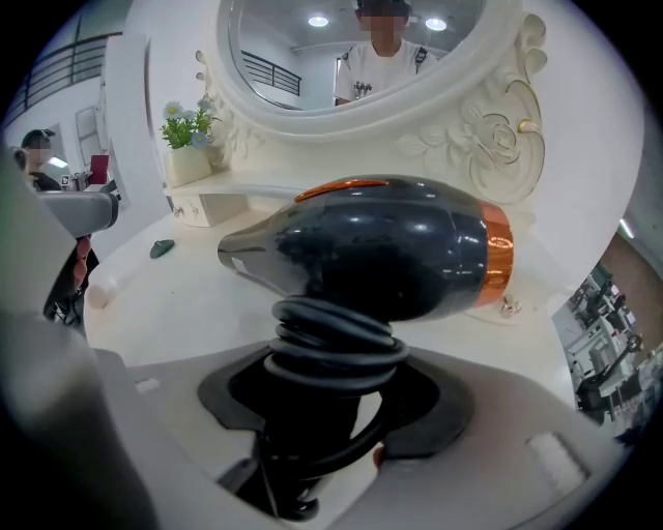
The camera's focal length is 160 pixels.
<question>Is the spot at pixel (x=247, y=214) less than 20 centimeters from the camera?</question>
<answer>No</answer>
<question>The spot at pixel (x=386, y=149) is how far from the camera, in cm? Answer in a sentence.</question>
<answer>The range from the camera to the spot at pixel (x=386, y=149) is 17.9 centimeters.</answer>
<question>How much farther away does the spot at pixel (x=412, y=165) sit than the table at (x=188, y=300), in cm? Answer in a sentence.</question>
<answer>The depth gap between the table at (x=188, y=300) and the farther spot at pixel (x=412, y=165) is 3.5 centimeters.</answer>
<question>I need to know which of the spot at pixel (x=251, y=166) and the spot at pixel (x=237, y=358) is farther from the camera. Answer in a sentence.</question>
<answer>From the camera's viewpoint, the farther of the spot at pixel (x=251, y=166) and the spot at pixel (x=237, y=358) is the spot at pixel (x=251, y=166).</answer>
